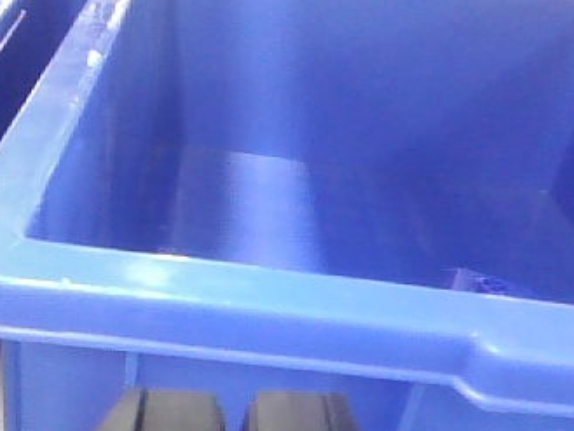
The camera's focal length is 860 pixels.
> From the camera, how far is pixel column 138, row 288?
18.2cm
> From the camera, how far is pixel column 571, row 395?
19.4cm
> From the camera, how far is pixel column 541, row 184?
66.9cm
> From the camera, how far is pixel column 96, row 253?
18.8cm
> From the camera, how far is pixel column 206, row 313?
18.3cm
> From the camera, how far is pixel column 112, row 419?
10.7cm
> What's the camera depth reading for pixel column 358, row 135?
64.8cm
